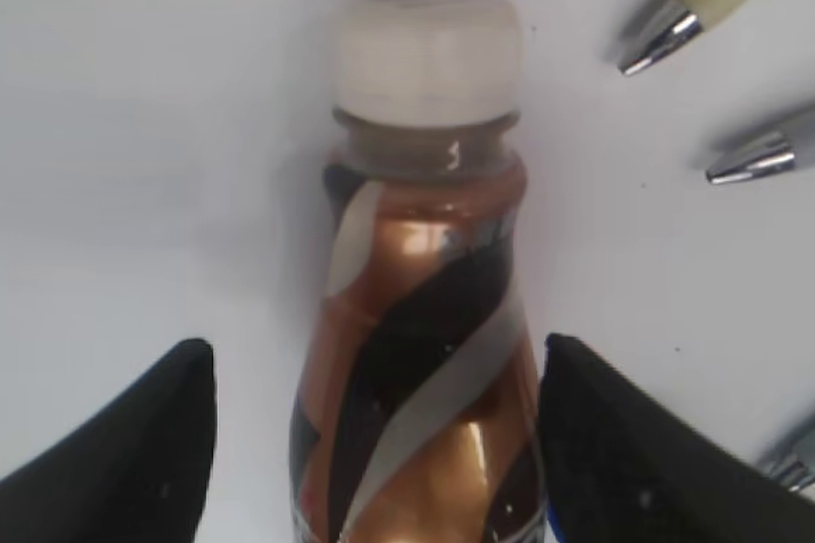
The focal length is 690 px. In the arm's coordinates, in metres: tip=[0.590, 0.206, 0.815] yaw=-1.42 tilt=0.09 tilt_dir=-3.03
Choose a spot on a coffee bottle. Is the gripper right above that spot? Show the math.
Coffee bottle: pixel (415, 355)
Going straight down, the gripper lands at: (380, 371)
Gap right in the picture ~ 0.006 m
Gap up in the picture ~ 0.004 m
Picture right, in the arm's axes = (cos(yaw), sin(yaw)) = (cos(-1.42), sin(-1.42)) = (0.150, -0.989)
Picture up, in the arm's axes = (-sin(yaw), cos(yaw)) = (0.989, 0.150)
Move = gap right * picture right + gap up * picture up = 0.006 * (0.150, -0.989) + 0.004 * (0.989, 0.150) = (0.005, -0.005) m
Target = tip + move = (0.590, 0.206) + (0.005, -0.005) = (0.595, 0.201) m
Distance to move = sqrt(0.005**2 + (-0.005)**2) = 0.007 m
Lined up (within 0.02 m)? 0.007 < 0.02, so yes
